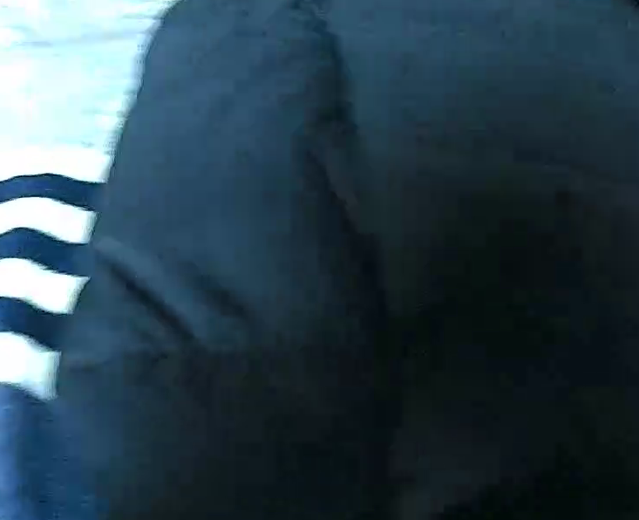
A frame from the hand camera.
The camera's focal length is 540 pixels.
From the camera's point of view, how much farther is the surface at (0, 139) than the surface at (344, 502)?
[A] 5.2 centimetres
[B] 9.4 centimetres
[C] 31.0 centimetres
[D] 17.1 centimetres
Answer: [B]
Depth reading at the surface at (76, 185)?
[A] 9.6 centimetres
[B] 29.0 centimetres
[C] 16.7 centimetres
[D] 5.5 centimetres
Answer: [C]
Given 8 centimetres, is the surface at (1, 313) nearer the camera than that?
[A] Yes
[B] No
Answer: [B]
What's the range from the camera to the surface at (256, 417)?
[A] 9.6 centimetres
[B] 4.6 centimetres
Answer: [A]
For the surface at (210, 443) and the surface at (20, 345), whose distance to the camera is larger?
[A] the surface at (20, 345)
[B] the surface at (210, 443)
Answer: [A]
